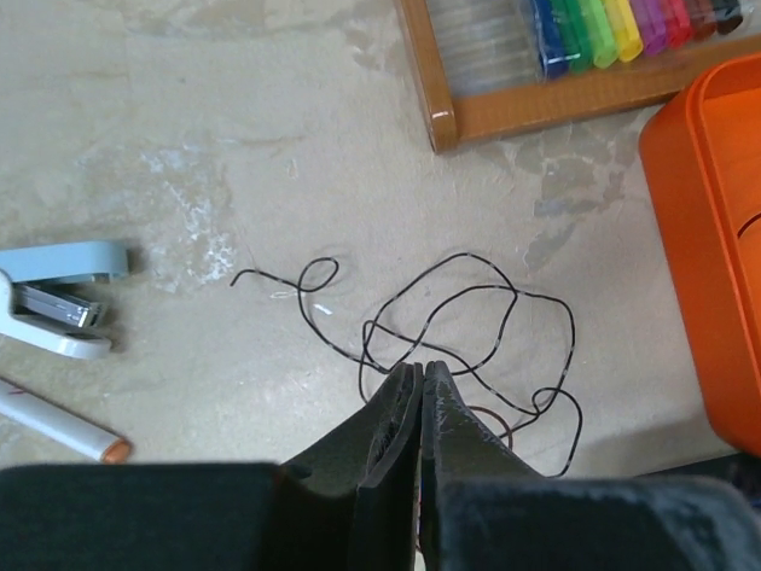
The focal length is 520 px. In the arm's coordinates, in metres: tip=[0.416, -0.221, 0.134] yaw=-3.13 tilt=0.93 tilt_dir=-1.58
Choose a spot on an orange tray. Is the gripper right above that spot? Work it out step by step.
Orange tray: pixel (757, 139)
Spot straight below the gripper: (426, 358)
Offset right in the picture ≈ 0.174 m
Offset up in the picture ≈ 0.117 m
Picture right, in the arm's axes = (cos(yaw), sin(yaw)) = (cos(-3.13), sin(-3.13)) = (-1.000, -0.012)
Picture up, in the arm's axes = (-sin(yaw), cos(yaw)) = (0.012, -1.000)
Move = offset right × picture right + offset up × picture up = 0.174 × (-1.000, -0.012) + 0.117 × (0.012, -1.000) = (-0.173, -0.119) m
Goal = tip + move = (0.416, -0.221) + (-0.173, -0.119) = (0.243, -0.340) m
Distance to move = √((-0.173)² + (-0.119)²) = 0.210 m
Lined up (within 0.02 m)? 0.210 ≥ 0.02, so no
